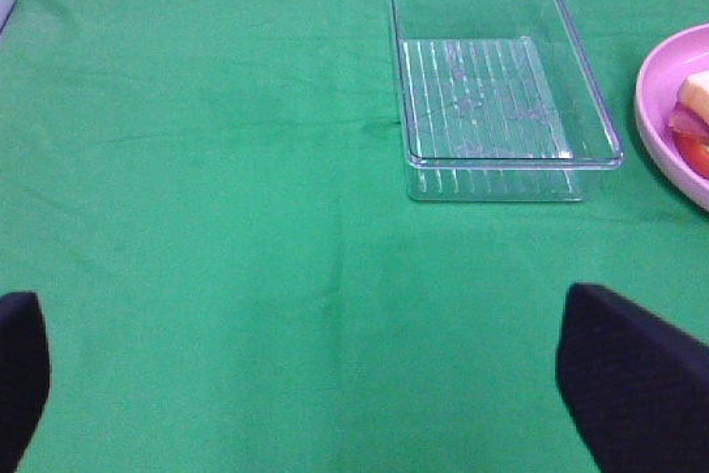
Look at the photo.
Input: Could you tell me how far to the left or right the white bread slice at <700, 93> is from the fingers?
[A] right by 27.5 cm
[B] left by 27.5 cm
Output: A
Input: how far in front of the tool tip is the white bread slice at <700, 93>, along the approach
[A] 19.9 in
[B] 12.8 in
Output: B
